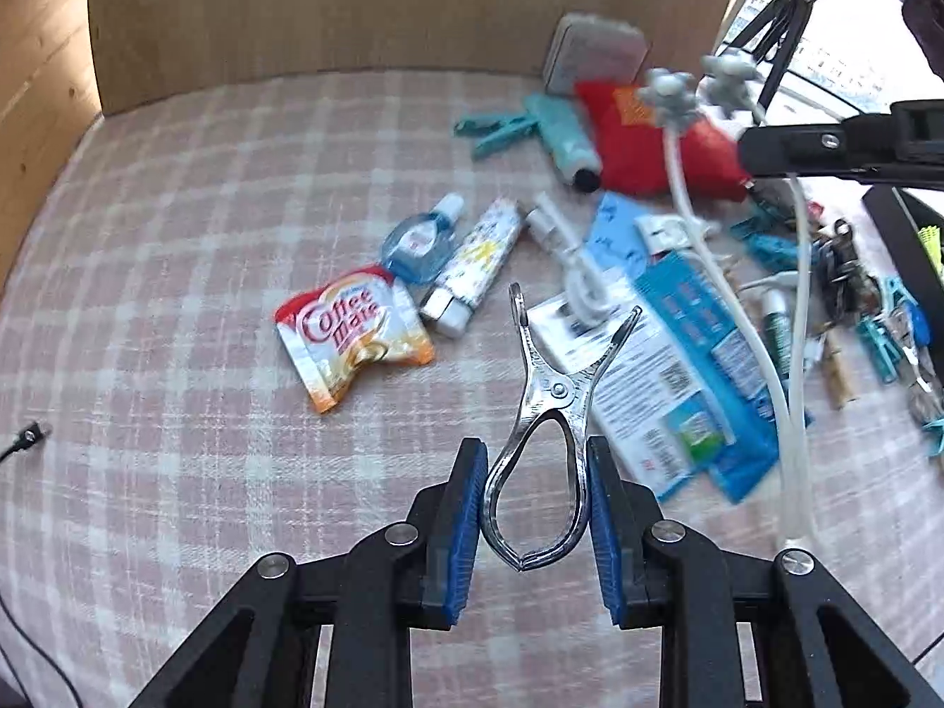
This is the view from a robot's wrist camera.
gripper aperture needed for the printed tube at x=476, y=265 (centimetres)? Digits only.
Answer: 2.2
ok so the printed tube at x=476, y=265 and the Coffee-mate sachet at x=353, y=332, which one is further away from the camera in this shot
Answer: printed tube
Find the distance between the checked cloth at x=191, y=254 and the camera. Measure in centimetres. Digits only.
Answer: 16.9
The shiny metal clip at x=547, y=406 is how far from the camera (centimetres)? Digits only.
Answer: 15.0
